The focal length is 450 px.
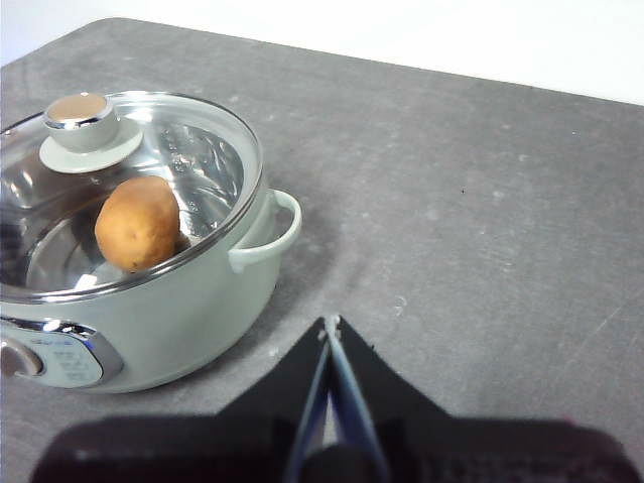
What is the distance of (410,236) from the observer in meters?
0.48

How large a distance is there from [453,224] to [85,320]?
363 mm

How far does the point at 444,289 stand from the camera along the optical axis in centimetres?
43.3

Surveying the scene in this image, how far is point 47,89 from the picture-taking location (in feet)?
2.41

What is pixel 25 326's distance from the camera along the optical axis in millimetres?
278

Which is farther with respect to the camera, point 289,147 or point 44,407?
point 289,147

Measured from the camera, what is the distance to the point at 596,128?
0.61 m

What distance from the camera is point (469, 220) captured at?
1.631 ft

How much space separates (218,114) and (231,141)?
30 millimetres

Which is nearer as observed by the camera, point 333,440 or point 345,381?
point 345,381

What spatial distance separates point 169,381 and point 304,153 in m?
0.34

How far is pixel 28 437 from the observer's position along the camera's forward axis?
0.35 m

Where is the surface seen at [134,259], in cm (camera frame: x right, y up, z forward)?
(-14.8, -1.4, 36.4)

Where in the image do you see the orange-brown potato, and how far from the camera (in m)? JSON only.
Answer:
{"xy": [137, 223], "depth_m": 0.363}

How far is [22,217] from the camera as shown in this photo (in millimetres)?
394

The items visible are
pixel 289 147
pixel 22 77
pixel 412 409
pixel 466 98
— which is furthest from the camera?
pixel 22 77

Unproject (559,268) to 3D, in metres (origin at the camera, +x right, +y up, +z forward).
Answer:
(0.234, -0.027, 0.445)

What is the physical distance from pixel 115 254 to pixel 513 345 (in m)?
0.34
